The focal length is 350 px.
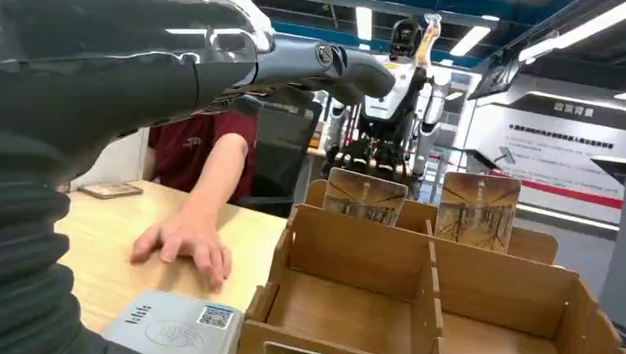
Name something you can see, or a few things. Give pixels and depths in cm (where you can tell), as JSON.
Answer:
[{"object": "box", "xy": [361, 259], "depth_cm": 26.4}, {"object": "sensor", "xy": [171, 333]}, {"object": "flat card", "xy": [111, 190]}]

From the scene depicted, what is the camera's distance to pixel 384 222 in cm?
25.8

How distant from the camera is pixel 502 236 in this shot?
0.264m

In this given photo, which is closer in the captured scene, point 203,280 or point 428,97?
point 203,280

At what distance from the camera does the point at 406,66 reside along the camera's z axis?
81.54 inches

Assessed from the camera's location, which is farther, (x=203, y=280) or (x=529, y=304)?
(x=203, y=280)

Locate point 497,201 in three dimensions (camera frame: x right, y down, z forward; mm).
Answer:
(137, 18, 261)

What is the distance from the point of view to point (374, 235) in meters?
0.258

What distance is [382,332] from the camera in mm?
234

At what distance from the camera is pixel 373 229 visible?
257mm

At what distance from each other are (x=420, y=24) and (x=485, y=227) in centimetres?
213.6

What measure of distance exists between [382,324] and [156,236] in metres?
0.311

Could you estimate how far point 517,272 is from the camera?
24.1cm

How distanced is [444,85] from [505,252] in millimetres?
2016

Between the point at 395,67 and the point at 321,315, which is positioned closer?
the point at 321,315

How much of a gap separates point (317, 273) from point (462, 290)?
4.19 inches

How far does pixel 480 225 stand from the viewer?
265 millimetres

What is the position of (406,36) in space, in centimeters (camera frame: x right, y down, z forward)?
(58.7, -88.6, 219.2)
